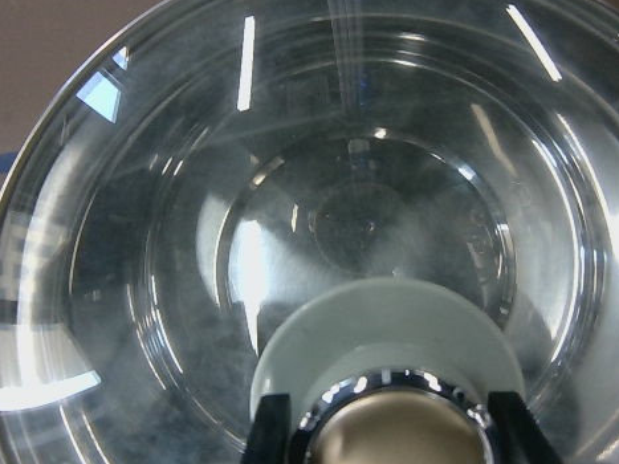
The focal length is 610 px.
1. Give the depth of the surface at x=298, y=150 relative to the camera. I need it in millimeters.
~253 millimeters.
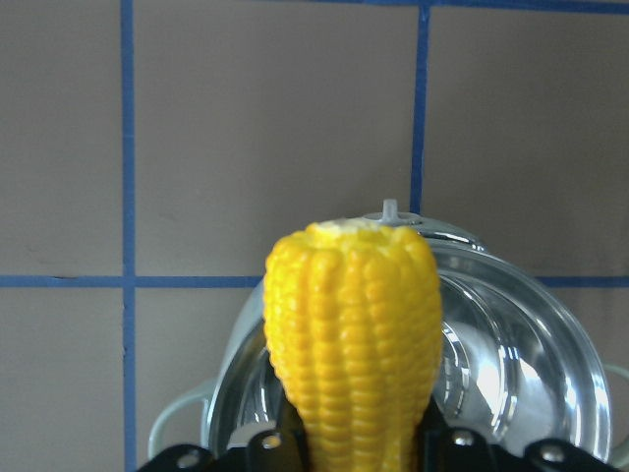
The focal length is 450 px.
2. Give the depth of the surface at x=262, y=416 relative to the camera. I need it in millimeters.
~278 millimeters.
